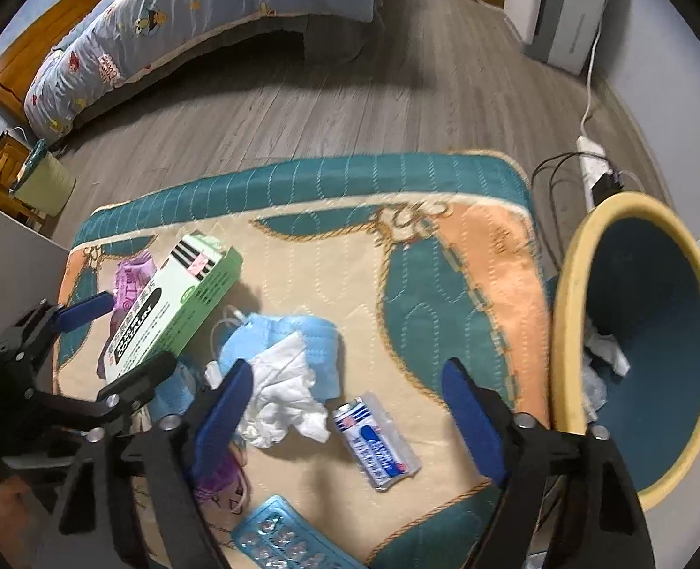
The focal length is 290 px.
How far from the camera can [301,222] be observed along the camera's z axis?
19.3cm

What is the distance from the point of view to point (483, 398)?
0.08 m

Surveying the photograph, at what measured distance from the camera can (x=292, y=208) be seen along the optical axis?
19.5cm

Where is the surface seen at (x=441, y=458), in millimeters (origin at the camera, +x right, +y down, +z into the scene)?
(53, 100, 138)

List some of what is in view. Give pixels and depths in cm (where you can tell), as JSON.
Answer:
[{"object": "bin", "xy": [631, 339]}, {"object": "crumpled tissue", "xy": [282, 400], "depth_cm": 13.0}]

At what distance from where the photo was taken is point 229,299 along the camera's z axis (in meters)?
0.20

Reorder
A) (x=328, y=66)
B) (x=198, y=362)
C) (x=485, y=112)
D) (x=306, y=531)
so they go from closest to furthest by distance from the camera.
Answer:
(x=306, y=531) → (x=198, y=362) → (x=485, y=112) → (x=328, y=66)

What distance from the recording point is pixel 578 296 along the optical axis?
129 mm

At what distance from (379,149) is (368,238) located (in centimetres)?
39.8

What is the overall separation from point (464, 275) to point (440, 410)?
0.267 feet

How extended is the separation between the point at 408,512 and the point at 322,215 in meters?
0.20

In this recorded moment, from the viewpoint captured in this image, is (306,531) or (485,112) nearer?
(306,531)

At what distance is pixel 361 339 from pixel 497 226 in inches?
4.50

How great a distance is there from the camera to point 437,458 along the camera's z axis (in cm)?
13.9

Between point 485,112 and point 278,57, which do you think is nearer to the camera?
point 485,112

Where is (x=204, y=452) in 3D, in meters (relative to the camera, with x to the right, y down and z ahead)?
(-0.041, 0.048, 0.064)

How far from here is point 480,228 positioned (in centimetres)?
17.0

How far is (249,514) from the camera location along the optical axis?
0.14 meters
